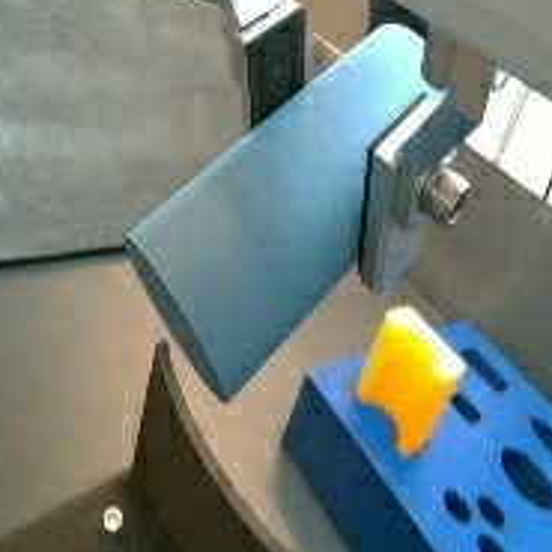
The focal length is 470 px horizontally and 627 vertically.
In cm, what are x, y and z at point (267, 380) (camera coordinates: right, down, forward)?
(-0.7, 6.3, 37.1)

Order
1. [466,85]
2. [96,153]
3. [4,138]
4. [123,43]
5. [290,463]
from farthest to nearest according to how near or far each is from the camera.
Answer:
[123,43] > [96,153] > [4,138] > [290,463] > [466,85]

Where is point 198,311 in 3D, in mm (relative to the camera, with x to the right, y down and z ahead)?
(-17, 6, 104)

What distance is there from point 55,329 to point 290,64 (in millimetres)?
259

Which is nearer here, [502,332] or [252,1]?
[252,1]

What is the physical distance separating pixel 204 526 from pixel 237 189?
6.16 inches

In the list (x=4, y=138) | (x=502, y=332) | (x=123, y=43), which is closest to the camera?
(x=4, y=138)

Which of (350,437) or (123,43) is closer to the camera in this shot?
(350,437)

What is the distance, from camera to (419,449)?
0.288 meters

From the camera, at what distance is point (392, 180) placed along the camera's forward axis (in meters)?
0.108

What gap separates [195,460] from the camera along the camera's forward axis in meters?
0.225

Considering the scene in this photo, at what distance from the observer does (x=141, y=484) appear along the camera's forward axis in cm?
26.0

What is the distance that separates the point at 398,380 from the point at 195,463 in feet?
0.467

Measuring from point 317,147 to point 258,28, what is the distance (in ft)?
0.105

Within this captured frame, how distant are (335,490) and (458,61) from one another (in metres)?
0.242

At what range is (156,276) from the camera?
0.352 feet

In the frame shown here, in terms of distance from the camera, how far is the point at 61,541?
8.90 inches

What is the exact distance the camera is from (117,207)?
41.6 cm

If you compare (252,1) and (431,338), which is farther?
(431,338)

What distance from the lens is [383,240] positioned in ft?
0.385

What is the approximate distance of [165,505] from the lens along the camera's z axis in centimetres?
24.7

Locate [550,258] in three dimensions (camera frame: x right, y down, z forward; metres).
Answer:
(0.308, -0.015, 0.502)

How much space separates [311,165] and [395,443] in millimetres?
211
